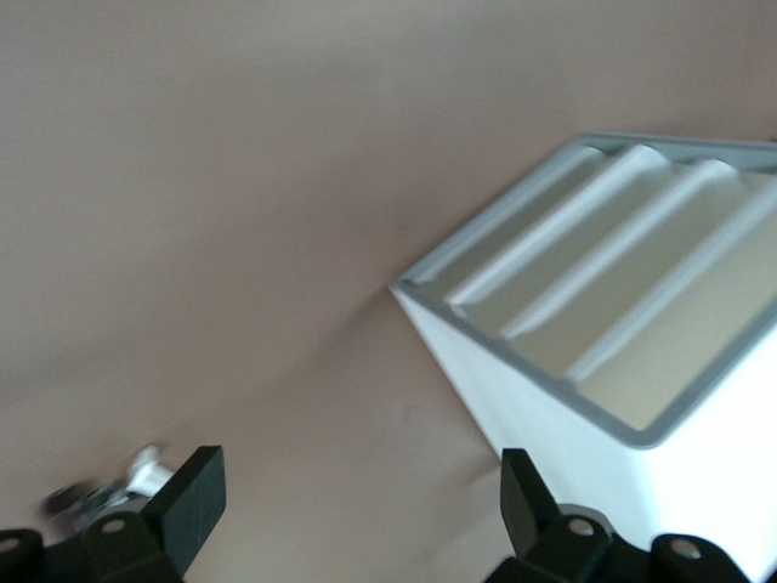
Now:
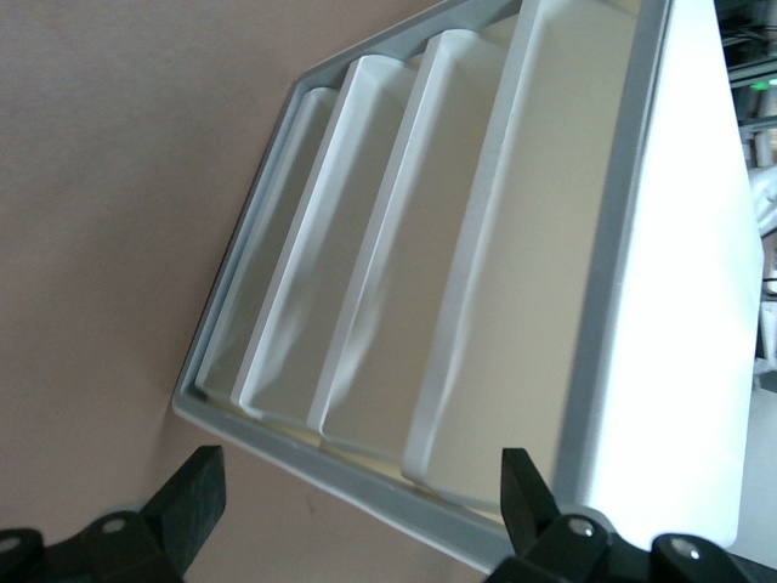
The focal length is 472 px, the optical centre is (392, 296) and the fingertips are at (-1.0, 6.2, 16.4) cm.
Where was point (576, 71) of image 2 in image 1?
out of view
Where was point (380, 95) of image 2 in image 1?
[637, 175]
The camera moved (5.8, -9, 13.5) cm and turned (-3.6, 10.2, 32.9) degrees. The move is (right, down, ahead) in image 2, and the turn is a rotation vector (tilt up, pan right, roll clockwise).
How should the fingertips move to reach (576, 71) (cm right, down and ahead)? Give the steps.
In image 1: out of view, so can't triangulate
Estimated depth ≈ 22.4 cm
Right of the camera = (x - centre x) · depth / focal length = (576 - 392) · 22.4 / 472 = 8.7 cm
Down from the camera = (y - centre y) · depth / focal length = (71 - 296) · 22.4 / 472 = -10.7 cm
From the fingertips = (right, down, depth) - fingertips = (8.7, -10.7, 22.4) - (-1.0, 6.2, 16.4) = (9.7, -16.9, 6.0) cm
Between the fingers? no
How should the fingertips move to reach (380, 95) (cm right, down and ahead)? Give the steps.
In image 1: (637, 175)
Lens distortion: small
Corrected for the turn = (637, 175) rotated by (3.6, -10.2, -32.9) degrees = (441, 64)
Disparity in x = 441 - 380 = 61 px
Pixels from centre = 441 - 392 = 49 px
Depth = (focal length · move right - pixels from centre · move ahead) / disparity = (472 · 5.8 - 49 · 13.5) / 61 = (2737.6 - 661.5) / 61 = 2076.1 / 61 = 34.0 cm
Right of the camera = (x - centre x) · depth / focal length = (380 - 392) · 34.0 / 472 = -0.9 cm
Down from the camera = (y - centre y) · depth / focal length = (95 - 296) · 34.0 / 472 = -14.5 cm
From the fingertips = (right, down, depth) - fingertips = (-0.9, -14.5, 34.0) - (-1.0, 6.2, 16.4) = (0.1, -20.7, 17.6) cm
Between the fingers? no
